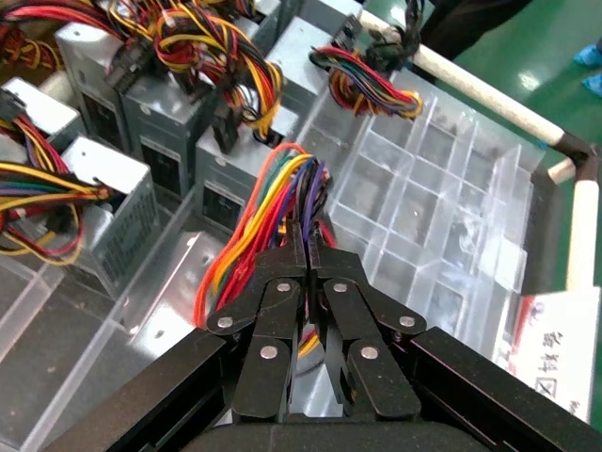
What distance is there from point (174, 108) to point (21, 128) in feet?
0.403

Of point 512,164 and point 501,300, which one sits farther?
point 512,164

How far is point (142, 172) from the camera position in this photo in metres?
0.325

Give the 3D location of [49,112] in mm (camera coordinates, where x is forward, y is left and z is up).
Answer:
(322, 206, 93)

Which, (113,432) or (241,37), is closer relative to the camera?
(113,432)

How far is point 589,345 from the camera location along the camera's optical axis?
46.7 centimetres

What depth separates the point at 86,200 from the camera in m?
0.286

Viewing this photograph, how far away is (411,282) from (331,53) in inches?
11.53

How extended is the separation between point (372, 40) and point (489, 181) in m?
0.284

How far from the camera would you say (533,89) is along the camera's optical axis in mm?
2276

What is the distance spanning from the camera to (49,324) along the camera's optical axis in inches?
15.52

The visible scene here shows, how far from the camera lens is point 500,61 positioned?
89.60 inches

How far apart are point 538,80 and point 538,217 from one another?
80.73 inches

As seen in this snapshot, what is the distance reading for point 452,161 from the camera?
65.9cm

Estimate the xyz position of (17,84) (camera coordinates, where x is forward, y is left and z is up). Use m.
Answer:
(0.327, 0.237, 0.118)

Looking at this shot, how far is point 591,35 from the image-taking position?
2.687 meters

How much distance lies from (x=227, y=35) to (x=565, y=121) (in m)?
2.477

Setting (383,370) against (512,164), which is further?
(512,164)

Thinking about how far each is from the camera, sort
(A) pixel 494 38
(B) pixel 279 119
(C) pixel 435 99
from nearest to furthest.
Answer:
(B) pixel 279 119 → (C) pixel 435 99 → (A) pixel 494 38

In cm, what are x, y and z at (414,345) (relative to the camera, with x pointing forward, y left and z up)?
(9.7, -2.6, -2.8)

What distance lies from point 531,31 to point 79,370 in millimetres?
2917

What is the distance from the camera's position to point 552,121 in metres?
2.229

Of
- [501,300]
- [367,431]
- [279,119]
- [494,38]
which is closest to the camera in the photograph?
[367,431]
